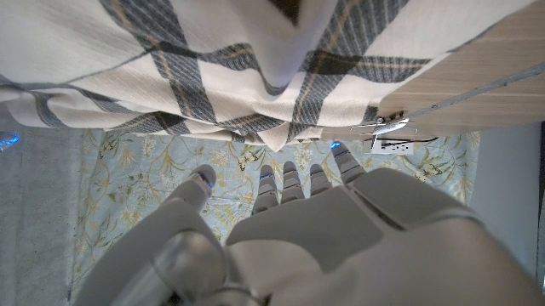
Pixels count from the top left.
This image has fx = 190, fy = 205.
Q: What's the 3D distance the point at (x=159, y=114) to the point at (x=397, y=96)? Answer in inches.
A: Close to 15.5 inches.
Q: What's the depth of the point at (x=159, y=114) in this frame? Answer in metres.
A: I'd say 0.362 metres.
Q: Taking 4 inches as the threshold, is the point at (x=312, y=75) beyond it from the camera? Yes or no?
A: yes
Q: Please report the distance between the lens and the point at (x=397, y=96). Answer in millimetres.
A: Roughly 250 millimetres from the viewpoint.
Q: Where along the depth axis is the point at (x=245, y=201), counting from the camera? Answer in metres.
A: The depth is 0.786 metres.
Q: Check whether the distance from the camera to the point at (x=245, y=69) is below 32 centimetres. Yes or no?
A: yes
